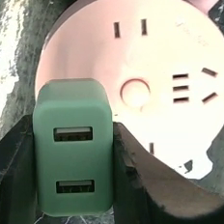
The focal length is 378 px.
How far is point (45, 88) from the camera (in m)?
0.14
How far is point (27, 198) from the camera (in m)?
0.12
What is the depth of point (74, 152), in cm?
12.5
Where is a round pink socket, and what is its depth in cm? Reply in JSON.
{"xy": [143, 87], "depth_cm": 18.3}
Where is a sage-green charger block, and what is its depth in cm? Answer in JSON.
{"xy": [73, 159], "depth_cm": 12.5}
